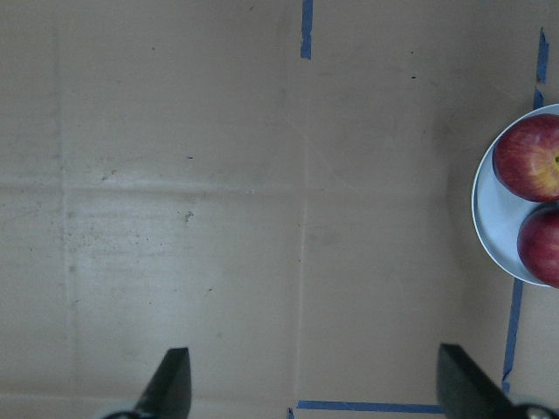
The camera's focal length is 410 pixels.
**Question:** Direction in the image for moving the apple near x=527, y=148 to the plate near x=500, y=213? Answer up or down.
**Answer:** Down

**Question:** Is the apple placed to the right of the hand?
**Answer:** Yes

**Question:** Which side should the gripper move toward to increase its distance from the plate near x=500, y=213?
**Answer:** Left

